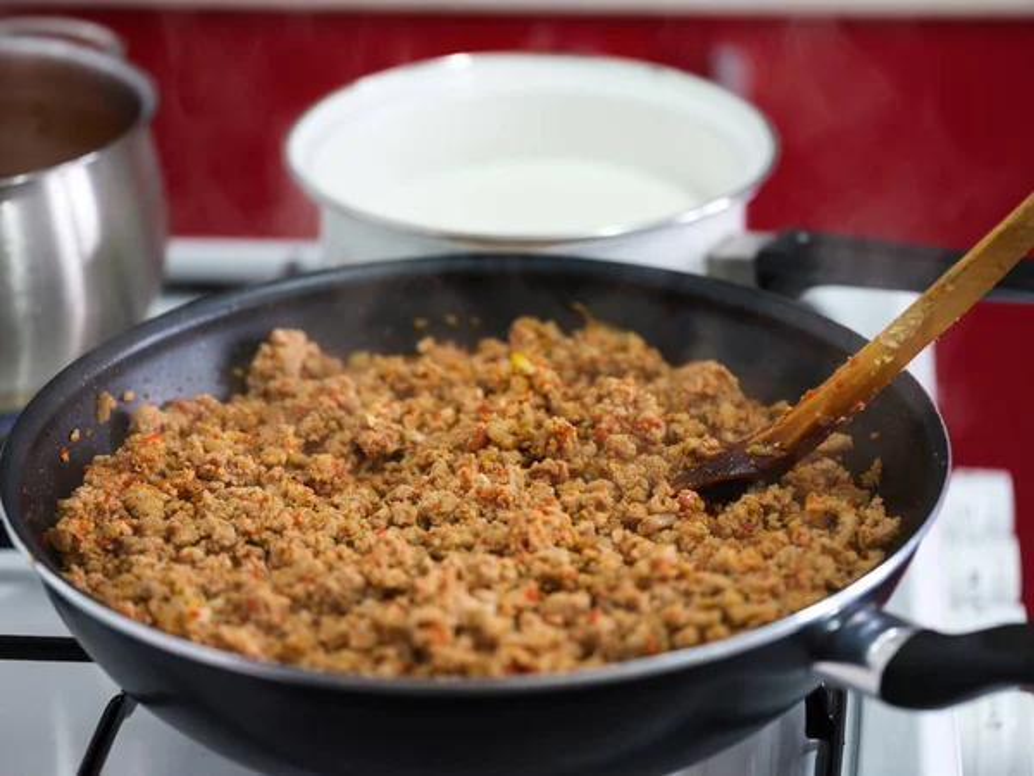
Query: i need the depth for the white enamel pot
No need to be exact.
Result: ~0.89 meters
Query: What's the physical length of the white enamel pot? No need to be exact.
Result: ~0.22 meters
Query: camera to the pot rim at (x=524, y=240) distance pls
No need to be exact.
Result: ~0.73 meters
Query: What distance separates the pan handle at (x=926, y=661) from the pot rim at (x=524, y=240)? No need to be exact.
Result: ~0.26 meters
